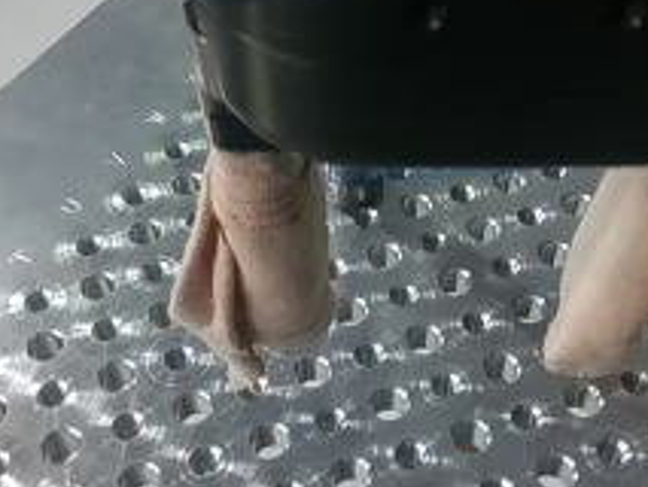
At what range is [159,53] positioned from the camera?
29.6 centimetres

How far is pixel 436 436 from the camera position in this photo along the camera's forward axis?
0.663 feet

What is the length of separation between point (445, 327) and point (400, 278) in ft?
0.061

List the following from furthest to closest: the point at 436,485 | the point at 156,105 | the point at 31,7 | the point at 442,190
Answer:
1. the point at 31,7
2. the point at 156,105
3. the point at 442,190
4. the point at 436,485

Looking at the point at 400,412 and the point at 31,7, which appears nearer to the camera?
the point at 400,412

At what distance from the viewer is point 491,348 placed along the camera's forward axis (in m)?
0.217

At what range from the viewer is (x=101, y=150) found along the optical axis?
26.7 centimetres

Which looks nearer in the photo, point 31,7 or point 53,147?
point 53,147

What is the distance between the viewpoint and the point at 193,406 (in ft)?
0.689

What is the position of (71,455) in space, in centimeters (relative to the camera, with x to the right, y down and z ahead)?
(-5.4, 4.5, 20.3)

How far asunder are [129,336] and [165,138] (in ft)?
0.229

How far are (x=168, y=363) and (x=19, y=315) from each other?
4.0cm

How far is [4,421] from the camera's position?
20.9 centimetres

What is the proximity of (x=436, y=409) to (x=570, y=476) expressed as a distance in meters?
0.033

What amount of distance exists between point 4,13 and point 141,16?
47 millimetres

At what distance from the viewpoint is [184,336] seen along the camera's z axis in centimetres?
22.3

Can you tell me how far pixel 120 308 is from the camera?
22.9 centimetres

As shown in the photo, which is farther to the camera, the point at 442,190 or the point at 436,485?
the point at 442,190

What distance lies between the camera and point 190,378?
0.215 meters

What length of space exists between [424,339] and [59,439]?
0.280 feet

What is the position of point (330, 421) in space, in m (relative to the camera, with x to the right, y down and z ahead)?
(0.001, 0.040, 0.206)

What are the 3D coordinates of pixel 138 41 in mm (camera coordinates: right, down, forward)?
(-59, -64, 301)

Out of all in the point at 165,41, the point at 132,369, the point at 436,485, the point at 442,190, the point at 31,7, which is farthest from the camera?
the point at 31,7
